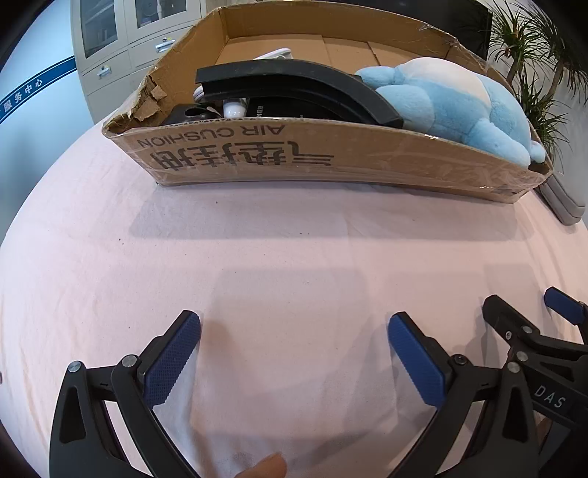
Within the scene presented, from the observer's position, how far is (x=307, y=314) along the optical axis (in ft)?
0.427

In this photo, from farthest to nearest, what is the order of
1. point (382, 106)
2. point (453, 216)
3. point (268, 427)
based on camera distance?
point (453, 216) > point (382, 106) > point (268, 427)

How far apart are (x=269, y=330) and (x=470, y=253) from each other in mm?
179

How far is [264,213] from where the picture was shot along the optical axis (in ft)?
0.579

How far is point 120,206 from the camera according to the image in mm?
187

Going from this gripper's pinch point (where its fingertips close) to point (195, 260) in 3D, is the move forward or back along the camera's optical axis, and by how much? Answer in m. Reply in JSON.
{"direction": "forward", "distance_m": 0.021}

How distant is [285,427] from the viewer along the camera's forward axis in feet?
0.297

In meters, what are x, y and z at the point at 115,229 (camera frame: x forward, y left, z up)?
(0.169, 0.173, 0.012)

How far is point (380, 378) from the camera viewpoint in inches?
4.16

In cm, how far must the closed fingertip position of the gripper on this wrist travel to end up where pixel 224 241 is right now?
6.9

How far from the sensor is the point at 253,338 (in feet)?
0.397

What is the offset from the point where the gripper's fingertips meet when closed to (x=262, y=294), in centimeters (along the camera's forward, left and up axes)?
(0.7, 1.9, 0.3)

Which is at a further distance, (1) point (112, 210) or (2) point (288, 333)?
(1) point (112, 210)

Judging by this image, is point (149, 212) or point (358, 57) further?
point (358, 57)

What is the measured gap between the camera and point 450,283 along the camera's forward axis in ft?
0.456

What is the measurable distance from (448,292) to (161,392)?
183mm

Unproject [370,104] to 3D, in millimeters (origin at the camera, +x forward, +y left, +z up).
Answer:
(115, -48, 85)

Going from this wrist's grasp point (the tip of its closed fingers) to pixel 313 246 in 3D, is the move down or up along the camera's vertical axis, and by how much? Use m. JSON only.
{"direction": "up", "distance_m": 0.032}

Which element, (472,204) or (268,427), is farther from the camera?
(472,204)

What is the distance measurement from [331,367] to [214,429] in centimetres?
7.7

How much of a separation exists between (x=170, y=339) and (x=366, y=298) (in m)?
0.115

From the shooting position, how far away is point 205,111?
158 mm

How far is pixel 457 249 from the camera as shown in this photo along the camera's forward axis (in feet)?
0.516

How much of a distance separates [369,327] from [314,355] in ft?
0.123

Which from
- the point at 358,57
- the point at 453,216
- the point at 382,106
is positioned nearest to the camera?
the point at 382,106

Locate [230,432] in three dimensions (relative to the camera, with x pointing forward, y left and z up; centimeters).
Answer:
(8.7, 3.4, -10.3)

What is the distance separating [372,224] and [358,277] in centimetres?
5.0
